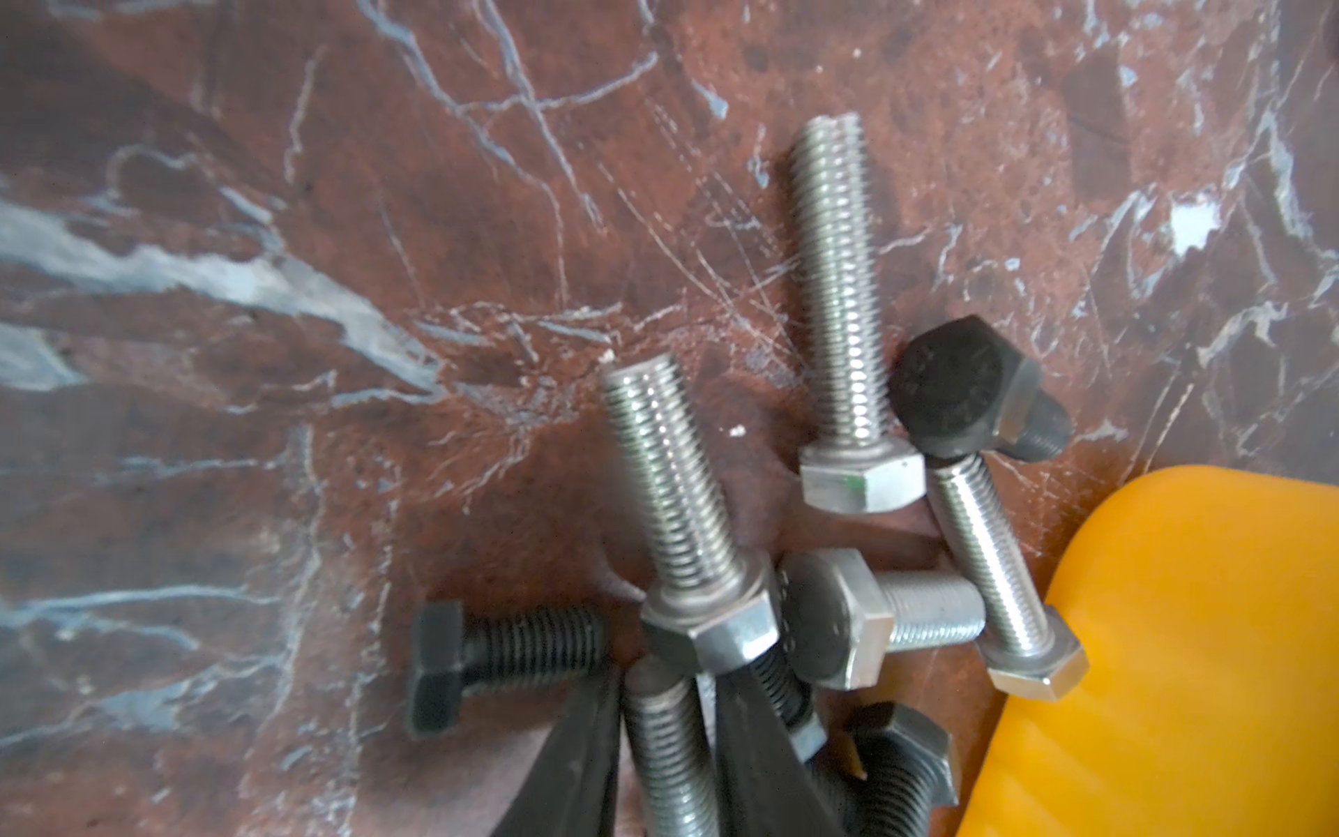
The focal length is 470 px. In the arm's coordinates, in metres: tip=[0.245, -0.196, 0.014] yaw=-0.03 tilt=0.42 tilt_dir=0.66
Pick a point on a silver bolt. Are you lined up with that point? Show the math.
Silver bolt: at (674, 786)
Spot straight below the gripper: (667, 682)
Offset right in the picture ≈ -0.002 m
Offset up in the picture ≈ -0.013 m
Picture right, in the arm's axes = (cos(yaw), sin(yaw)) = (cos(-0.03), sin(-0.03)) = (1.000, -0.030)
Picture up, in the arm's axes = (-sin(yaw), cos(yaw)) = (0.030, 1.000)
Move = offset right * picture right + offset up * picture up = -0.002 * (1.000, -0.030) + (-0.013) * (0.030, 1.000) = (-0.002, -0.013) m
New position = tip + move = (0.245, -0.196) + (-0.002, -0.013) = (0.243, -0.209) m
Length of the move = sqrt((-0.002)^2 + (-0.013)^2) = 0.013 m
Lined up (within 0.02 m)? 0.013 < 0.02, so yes
